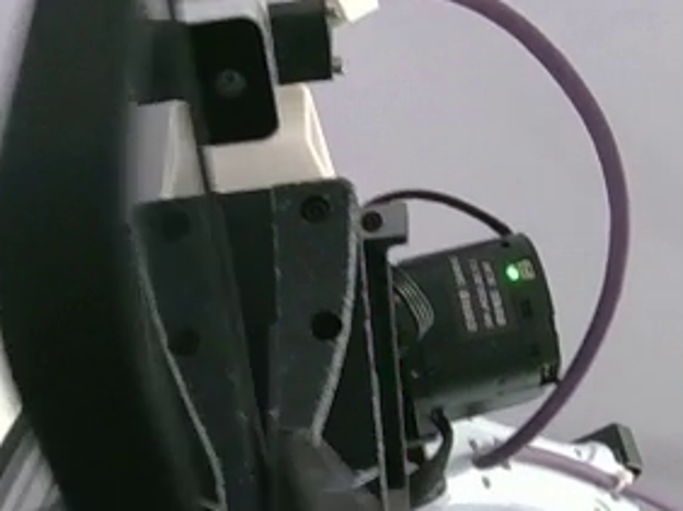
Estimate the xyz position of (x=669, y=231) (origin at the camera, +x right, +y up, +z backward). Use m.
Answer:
(0.280, 0.019, -0.863)

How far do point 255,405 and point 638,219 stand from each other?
68.3 centimetres

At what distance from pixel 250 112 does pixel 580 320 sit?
25.82 inches

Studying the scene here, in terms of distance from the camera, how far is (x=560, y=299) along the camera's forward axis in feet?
2.860

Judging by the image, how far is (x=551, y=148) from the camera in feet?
2.745

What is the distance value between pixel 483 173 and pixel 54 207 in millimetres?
785

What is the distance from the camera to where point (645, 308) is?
88.3cm

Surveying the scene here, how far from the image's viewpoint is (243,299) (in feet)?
0.845

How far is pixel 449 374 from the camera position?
326 mm

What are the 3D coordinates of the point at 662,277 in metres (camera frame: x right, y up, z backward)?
(0.279, -0.021, -0.875)

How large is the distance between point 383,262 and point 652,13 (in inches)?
24.31

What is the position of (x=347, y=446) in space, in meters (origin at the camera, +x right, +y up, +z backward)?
(0.001, -0.050, -0.248)

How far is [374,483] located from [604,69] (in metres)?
0.641

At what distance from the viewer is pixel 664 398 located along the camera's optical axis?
909 millimetres

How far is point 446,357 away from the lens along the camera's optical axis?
32.5 centimetres

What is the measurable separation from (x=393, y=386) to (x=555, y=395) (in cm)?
11.5

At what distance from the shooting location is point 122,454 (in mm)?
78

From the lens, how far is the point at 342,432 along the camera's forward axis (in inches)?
9.78
